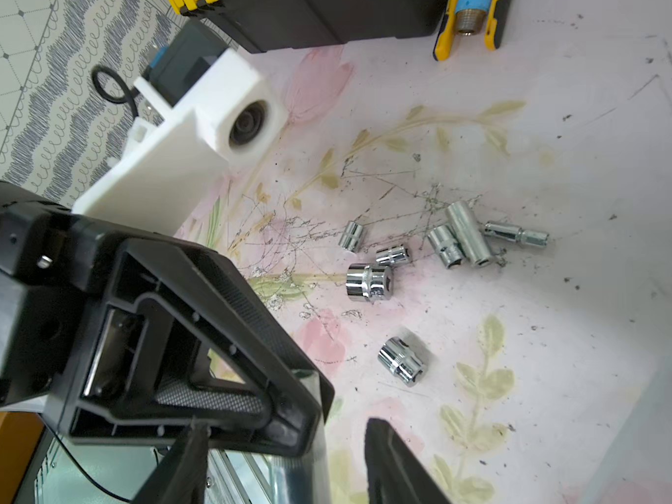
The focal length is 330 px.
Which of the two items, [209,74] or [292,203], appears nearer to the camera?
[209,74]

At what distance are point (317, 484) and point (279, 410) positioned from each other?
0.024m

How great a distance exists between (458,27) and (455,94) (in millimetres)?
53

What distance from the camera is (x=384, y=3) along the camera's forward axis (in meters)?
0.311

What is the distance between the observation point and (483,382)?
25.0 centimetres

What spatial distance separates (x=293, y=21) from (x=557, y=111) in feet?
0.964

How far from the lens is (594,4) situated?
0.268 metres

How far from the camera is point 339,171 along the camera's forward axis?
36.9 cm

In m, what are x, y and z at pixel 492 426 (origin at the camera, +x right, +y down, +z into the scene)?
(0.101, 0.108, 0.242)

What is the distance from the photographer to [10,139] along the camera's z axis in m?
0.423

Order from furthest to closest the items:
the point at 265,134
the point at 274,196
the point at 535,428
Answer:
the point at 274,196, the point at 535,428, the point at 265,134

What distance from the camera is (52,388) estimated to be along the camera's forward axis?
9.9 cm

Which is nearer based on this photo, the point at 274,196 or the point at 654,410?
the point at 654,410

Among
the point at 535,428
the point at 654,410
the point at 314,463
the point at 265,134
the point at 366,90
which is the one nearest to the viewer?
the point at 314,463

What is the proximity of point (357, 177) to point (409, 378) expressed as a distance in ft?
0.621

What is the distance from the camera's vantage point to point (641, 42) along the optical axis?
0.248 meters

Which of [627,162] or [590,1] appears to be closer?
[627,162]

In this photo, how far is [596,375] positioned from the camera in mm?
221

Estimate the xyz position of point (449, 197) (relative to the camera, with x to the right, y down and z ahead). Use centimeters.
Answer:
(9.2, -4.2, 29.5)

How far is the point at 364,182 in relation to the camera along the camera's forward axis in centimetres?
34.7

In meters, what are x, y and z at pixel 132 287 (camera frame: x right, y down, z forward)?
(-0.069, 0.011, 0.103)

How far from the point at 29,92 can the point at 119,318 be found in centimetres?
55.4
